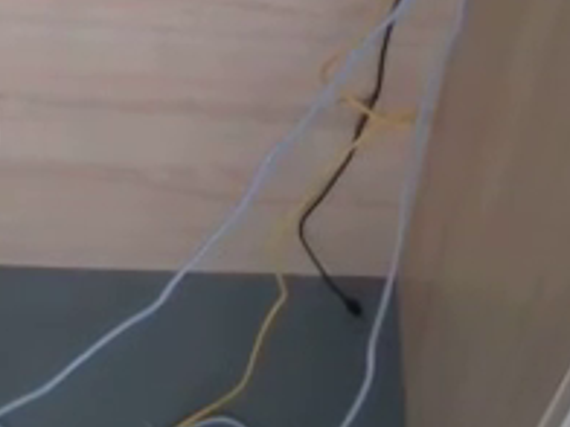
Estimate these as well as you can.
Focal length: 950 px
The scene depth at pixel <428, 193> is 1.14m.
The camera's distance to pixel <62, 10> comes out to 1.04m.
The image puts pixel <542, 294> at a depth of 0.70m.
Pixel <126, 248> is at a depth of 1.36m.
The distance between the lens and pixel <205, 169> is 1.23m.
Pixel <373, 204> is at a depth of 1.26m.
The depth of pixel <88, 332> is 1.33m.
